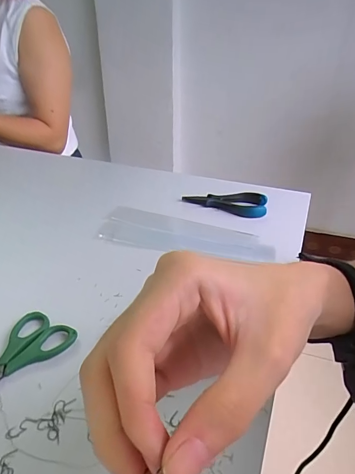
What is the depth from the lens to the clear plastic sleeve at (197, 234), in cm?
49.1
